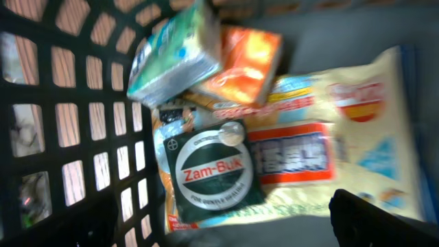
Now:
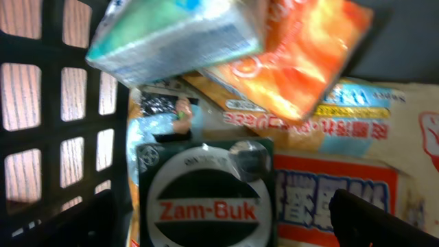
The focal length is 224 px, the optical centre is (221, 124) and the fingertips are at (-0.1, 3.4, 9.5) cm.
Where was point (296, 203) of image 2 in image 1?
[271, 159]
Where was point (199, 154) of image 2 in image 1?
[201, 137]
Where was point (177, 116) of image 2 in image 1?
[184, 120]
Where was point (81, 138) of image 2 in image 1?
[126, 146]
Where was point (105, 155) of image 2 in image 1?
[140, 160]
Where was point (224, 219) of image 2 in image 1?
[224, 172]
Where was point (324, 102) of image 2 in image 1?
[273, 92]
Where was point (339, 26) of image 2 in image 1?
[263, 47]
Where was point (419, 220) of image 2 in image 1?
[344, 148]
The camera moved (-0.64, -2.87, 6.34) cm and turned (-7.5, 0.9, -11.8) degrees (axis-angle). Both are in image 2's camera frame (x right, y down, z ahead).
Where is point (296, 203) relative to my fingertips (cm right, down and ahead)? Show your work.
In image 1: (271, 159)
Lens distortion: small
Corrected for the turn = (271, 159) rotated by (7.5, -0.9, 11.8) degrees = (262, 138)
Shift in y = 138 - 203 = -65 px
Pixels from centre = 138 - 124 = 14 px
Depth = (focal length · move down - pixels from centre · move ahead) / shift = (224 · (-2.87) - 14 · 6.34) / (-65) = (-642.88 - 88.76) / (-65) = -731.64 / (-65) = 11.3 cm
Right of the camera = (x - centre x) · depth / focal length = (296 - 221) · 11.3 / 224 = 3.8 cm
Down from the camera = (y - centre y) · depth / focal length = (203 - 124) · 11.3 / 224 = 4.0 cm
Offset = (right, down, depth) - fingertips = (3.8, 4.0, 11.3) - (-0.1, 3.4, 9.5) = (3.9, 0.6, 1.8) cm
Between the fingers? maybe
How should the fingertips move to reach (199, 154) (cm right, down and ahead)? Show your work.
In image 1: (201, 137)
Lens distortion: small
Corrected for the turn = (201, 137) rotated by (7.5, -0.9, 11.8) degrees = (198, 103)
Shift in y = 103 - 154 = -51 px
Pixels from centre = 103 - 124 = -21 px
Depth = (focal length · move down - pixels from centre · move ahead) / shift = (224 · (-2.87) - (-21) · 6.34) / (-51) = (-642.88 - (-133.14)) / (-51) = -509.74 / (-51) = 10.0 cm
Right of the camera = (x - centre x) · depth / focal length = (199 - 221) · 10.0 / 224 = -1.0 cm
Down from the camera = (y - centre y) · depth / focal length = (154 - 124) · 10.0 / 224 = 1.3 cm
Offset = (right, down, depth) - fingertips = (-1.0, 1.3, 10.0) - (-0.1, 3.4, 9.5) = (-0.9, -2.1, 0.5) cm
Between the fingers? maybe
